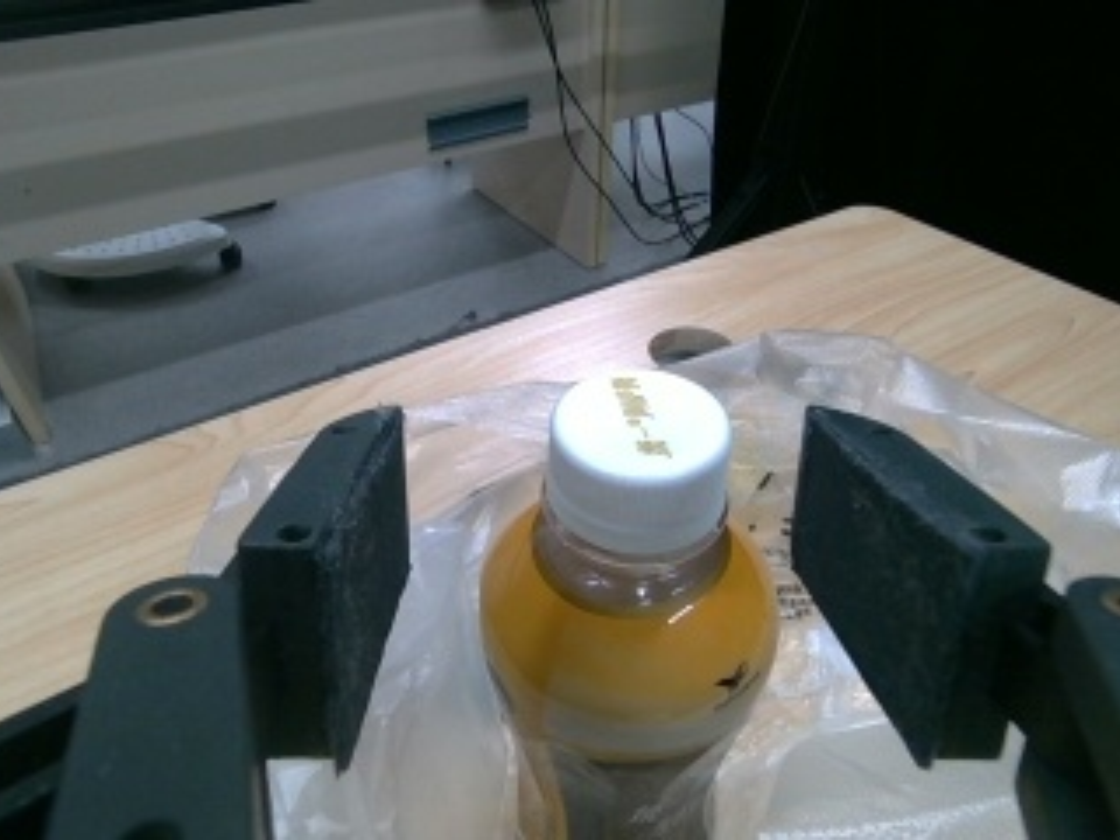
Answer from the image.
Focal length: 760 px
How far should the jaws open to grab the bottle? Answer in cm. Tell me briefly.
Roughly 5.3 cm.

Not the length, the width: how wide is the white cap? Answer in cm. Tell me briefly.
Roughly 2.7 cm.

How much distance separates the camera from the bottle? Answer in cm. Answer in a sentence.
The depth is 12.7 cm.

